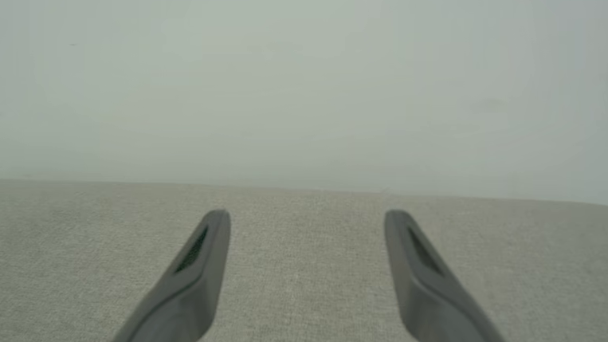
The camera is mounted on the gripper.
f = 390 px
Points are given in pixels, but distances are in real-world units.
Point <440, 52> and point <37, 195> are 58.4cm apart.
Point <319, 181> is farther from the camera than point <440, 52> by 11.1cm.
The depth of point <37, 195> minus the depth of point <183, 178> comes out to -21.1cm.
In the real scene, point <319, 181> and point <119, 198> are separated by 32.1cm, point to point.
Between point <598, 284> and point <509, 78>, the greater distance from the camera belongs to point <509, 78>.
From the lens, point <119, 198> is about 48.4cm away.
